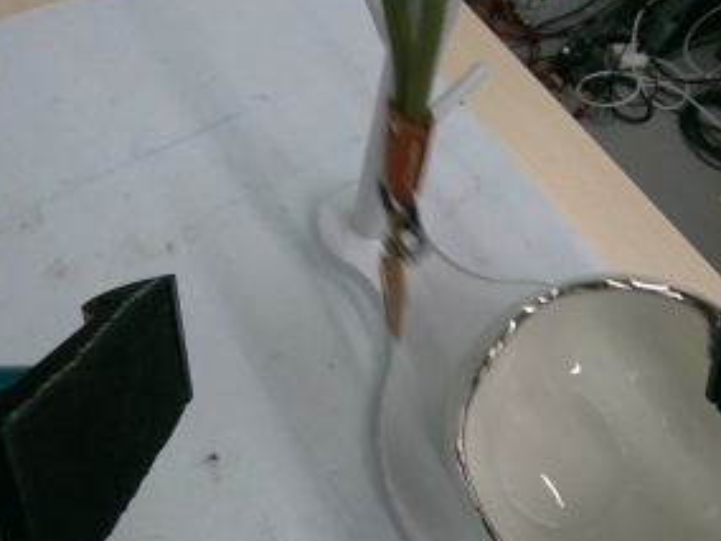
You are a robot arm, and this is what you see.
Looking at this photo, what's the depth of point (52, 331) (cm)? 27.9cm
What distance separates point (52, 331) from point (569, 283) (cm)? 24.5cm
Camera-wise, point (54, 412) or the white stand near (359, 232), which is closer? Point (54, 412)
